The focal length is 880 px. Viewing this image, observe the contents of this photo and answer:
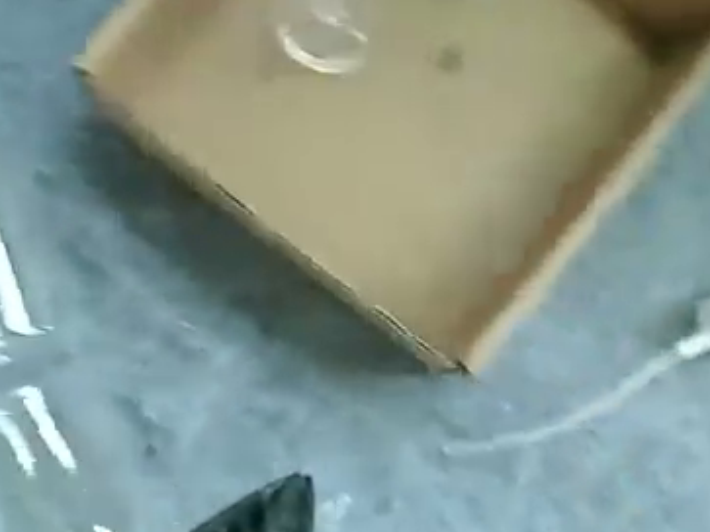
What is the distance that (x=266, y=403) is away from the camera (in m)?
0.291

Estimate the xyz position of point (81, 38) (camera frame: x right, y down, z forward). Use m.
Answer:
(-0.089, -0.074, 0.301)

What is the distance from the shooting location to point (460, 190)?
0.305 metres

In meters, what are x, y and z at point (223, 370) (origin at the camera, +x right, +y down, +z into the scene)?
(-0.043, 0.035, 0.291)

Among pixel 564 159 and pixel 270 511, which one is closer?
pixel 270 511

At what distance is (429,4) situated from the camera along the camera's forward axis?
31.1 cm

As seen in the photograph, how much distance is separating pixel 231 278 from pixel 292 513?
18.4 cm

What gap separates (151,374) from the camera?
0.289 metres

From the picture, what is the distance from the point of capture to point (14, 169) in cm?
29.4

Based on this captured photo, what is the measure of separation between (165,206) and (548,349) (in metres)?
0.138

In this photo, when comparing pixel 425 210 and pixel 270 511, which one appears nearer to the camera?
pixel 270 511

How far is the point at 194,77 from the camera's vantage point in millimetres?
302

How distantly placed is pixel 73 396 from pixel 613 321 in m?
0.184

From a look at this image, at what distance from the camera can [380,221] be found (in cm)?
30.1

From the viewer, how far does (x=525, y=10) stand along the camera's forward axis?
1.034ft

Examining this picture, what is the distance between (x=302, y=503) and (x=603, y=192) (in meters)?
0.180

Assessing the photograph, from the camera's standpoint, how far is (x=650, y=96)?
0.309m

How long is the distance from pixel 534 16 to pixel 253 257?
0.426 feet

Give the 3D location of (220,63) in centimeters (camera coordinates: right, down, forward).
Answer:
(-4.5, -6.7, 30.3)

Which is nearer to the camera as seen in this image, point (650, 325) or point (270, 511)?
point (270, 511)

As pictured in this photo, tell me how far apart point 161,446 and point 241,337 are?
0.044 meters
